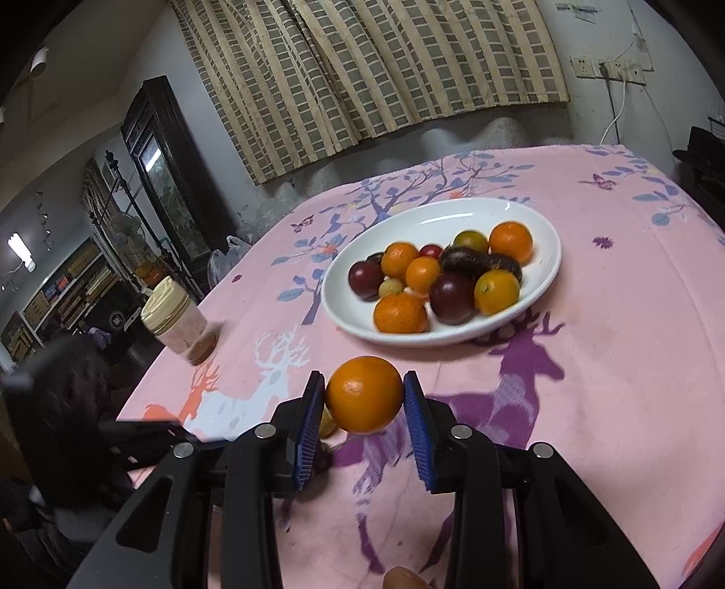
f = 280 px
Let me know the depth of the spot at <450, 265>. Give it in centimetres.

roughly 21.3 cm

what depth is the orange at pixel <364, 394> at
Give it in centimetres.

roughly 11.0 cm

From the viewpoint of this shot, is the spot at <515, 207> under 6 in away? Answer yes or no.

no

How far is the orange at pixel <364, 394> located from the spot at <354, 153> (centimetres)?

roughly 117.5 cm

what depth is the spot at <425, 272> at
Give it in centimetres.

roughly 24.5 cm

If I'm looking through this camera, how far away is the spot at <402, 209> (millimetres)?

roughly 451 mm

